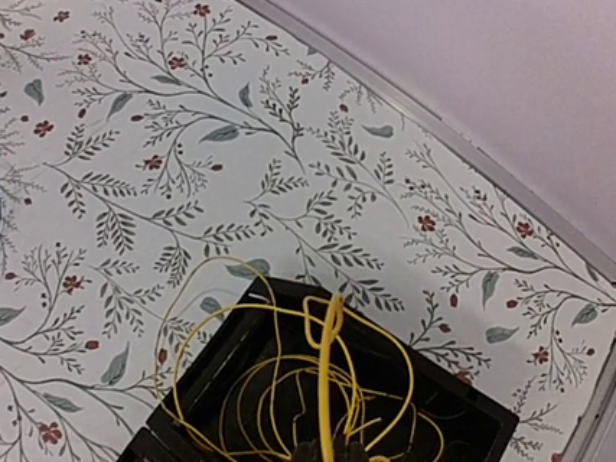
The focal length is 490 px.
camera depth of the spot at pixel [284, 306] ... 29.4 cm.
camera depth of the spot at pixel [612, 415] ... 37.8 cm.
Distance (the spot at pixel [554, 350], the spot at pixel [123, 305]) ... 33.1 cm.
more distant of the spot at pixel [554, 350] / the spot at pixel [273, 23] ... The spot at pixel [273, 23].
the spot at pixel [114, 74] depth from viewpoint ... 40.2 cm.
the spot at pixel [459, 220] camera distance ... 39.1 cm.
